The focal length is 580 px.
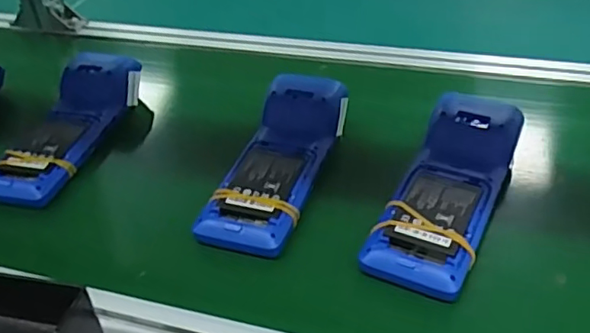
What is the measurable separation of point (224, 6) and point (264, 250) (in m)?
0.651

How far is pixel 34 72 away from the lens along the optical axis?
81.2cm

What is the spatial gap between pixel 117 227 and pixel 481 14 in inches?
28.66

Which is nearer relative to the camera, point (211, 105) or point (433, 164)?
point (433, 164)

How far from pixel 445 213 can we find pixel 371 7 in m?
0.640

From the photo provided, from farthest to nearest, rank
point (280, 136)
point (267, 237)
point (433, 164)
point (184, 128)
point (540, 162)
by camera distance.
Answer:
point (184, 128)
point (540, 162)
point (280, 136)
point (433, 164)
point (267, 237)

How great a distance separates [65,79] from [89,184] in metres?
0.299

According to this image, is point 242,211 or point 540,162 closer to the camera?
point 242,211

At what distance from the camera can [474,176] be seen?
1.700 feet

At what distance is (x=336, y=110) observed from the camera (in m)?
0.588

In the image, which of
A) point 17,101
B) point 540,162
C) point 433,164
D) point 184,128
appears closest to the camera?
point 433,164

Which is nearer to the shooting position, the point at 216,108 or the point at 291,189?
the point at 291,189

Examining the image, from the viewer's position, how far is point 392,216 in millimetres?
488

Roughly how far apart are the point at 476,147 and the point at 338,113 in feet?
0.457

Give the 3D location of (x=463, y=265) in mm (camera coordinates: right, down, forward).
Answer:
(129, 75, 443)

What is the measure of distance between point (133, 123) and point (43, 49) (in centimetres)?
28.8

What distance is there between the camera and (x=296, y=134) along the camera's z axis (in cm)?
58.8

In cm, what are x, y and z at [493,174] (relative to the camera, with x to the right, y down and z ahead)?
(17.8, 0.7, 52.1)

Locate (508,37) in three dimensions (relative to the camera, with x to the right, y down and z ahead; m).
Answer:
(0.356, -0.214, 0.965)

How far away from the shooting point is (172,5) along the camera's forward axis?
3.205ft

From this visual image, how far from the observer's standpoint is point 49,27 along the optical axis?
88.8 cm

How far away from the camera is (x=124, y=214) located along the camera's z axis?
1032 millimetres

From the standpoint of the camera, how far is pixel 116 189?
998 millimetres
